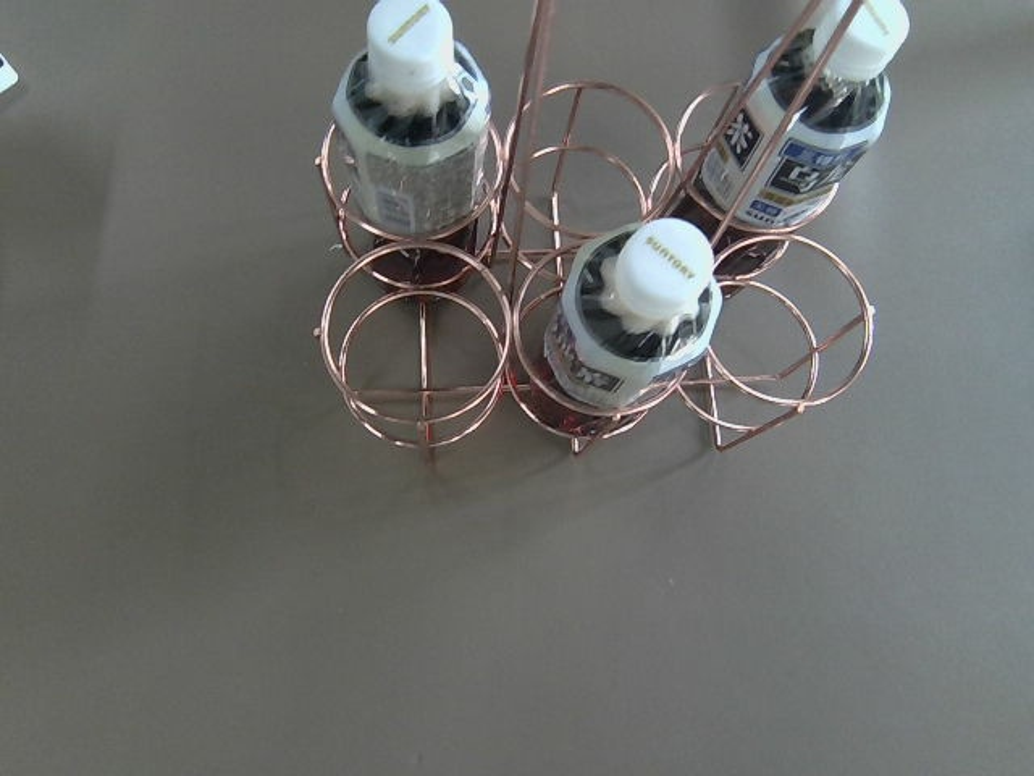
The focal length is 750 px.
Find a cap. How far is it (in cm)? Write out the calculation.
Pixel: (411, 44)
Opposite edges: (369, 50), (453, 50)
Apparent span = 453 − 369 = 84 px
Actual span ≈ 3.1 cm
Depth = focal length × actual span / apparent span = 750 × 3.1 / 84 = 27.7 cm
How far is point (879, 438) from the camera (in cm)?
47.4
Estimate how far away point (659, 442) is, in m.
0.459
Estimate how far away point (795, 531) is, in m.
0.453
